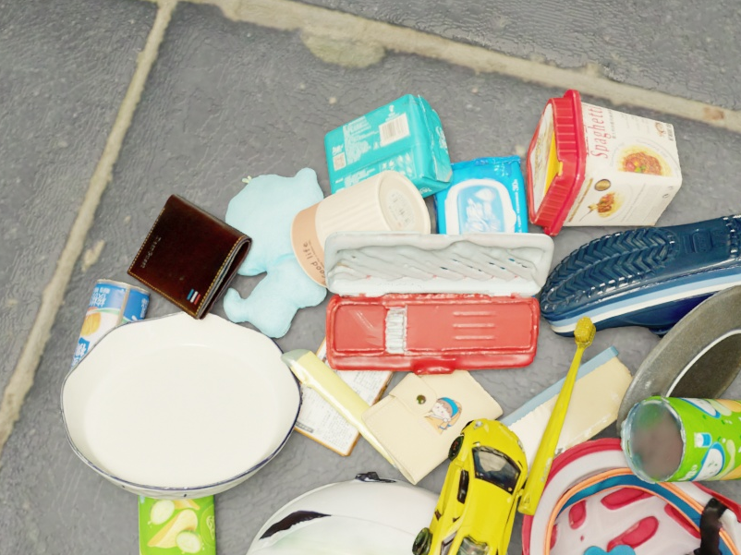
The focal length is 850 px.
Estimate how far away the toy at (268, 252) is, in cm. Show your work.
Opposite edges: (271, 174), (276, 337)
True size ≈ 16.4 cm
Apparent size = √((276 - 271)² + (337 - 174)²) = 163 px
Distance = focal length · true size / apparent size = 850 · 16.4 / 163 = 85.5 cm
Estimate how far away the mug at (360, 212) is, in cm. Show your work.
Opposite edges: (296, 256), (420, 193)
True size ≈ 13.2 cm
Apparent size = √((420 - 296)² + (256 - 193)²) = 139 px
Distance = focal length · true size / apparent size = 850 · 13.2 / 139 = 80.7 cm
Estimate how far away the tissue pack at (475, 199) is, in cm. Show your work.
Opposite edges: (433, 196), (526, 196)
True size ≈ 9.2 cm
Apparent size = 526 - 433 = 93 px
Distance = focal length · true size / apparent size = 850 · 9.2 / 93 = 84.1 cm
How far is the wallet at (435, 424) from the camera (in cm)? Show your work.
Opposite edges: (383, 454), (475, 380)
True size ≈ 11.2 cm
Apparent size = √((475 - 383)² + (454 - 380)²) = 118 px
Distance = focal length · true size / apparent size = 850 · 11.2 / 118 = 80.7 cm
